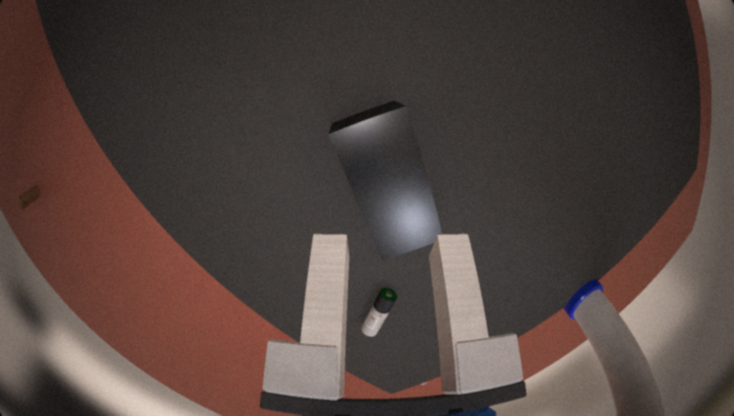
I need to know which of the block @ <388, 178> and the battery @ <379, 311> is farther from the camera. The battery
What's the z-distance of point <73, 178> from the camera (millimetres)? Around 1019 millimetres
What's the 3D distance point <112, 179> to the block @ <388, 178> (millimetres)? Around 1863 millimetres
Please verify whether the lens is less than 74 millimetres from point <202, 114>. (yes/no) No
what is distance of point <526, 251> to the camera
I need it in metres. Around 0.283 metres
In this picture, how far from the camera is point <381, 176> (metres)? Around 0.175 metres
